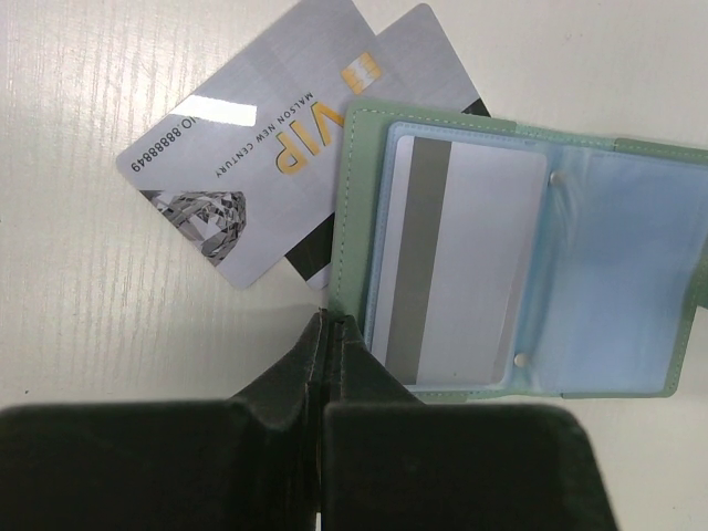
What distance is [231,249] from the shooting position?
0.137 meters

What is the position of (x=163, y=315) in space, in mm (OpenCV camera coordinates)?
(-61, 14, 136)

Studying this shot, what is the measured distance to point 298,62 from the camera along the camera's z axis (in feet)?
0.424

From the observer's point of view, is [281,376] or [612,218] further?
[612,218]

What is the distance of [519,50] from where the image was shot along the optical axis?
14.6cm

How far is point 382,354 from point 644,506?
175mm

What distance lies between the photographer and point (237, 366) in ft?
0.479

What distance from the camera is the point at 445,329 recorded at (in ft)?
0.511

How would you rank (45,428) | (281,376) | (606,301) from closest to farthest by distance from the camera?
(45,428) < (281,376) < (606,301)

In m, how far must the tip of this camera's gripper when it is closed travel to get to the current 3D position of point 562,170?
0.097

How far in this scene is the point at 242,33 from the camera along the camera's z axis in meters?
0.124

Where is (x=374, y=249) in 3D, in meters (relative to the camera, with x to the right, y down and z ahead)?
(0.006, -0.007, 0.144)

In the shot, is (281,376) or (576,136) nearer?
(281,376)

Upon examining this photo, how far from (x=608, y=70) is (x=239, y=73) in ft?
0.428

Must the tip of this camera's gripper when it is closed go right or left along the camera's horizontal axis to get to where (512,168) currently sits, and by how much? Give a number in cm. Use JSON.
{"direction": "right", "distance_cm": 6.0}

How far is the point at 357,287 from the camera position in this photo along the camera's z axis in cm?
14.6

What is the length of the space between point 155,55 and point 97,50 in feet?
0.047

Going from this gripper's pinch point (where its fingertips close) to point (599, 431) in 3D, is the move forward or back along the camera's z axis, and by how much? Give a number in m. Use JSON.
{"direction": "forward", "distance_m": 0.047}

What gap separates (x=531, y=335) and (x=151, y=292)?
0.448 feet

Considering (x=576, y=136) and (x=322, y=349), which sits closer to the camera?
(x=322, y=349)

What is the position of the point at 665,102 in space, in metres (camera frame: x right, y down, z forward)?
(0.119, -0.065, 0.165)

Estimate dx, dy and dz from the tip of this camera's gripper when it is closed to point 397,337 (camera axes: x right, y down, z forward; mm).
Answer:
(21, 5, 3)

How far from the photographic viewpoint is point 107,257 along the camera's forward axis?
128mm

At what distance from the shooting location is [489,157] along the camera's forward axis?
14.5 centimetres

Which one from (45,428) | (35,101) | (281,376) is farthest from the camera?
(35,101)

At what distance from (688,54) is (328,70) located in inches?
5.50

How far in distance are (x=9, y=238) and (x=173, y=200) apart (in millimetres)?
45
